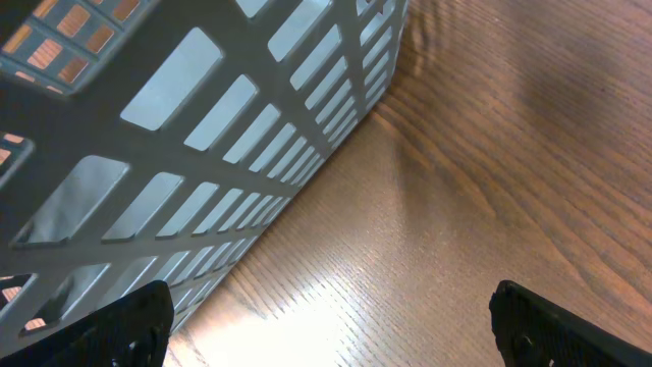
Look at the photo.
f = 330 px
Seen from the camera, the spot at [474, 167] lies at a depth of 261 mm.
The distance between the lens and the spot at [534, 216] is 247 mm.
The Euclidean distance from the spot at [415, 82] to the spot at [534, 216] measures 142 mm.
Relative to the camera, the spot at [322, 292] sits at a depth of 271 mm.
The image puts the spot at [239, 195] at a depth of 151 mm.
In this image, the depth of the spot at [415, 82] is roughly 282 mm.
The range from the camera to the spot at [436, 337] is 247 mm.
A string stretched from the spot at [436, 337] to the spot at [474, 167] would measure 134 mm.
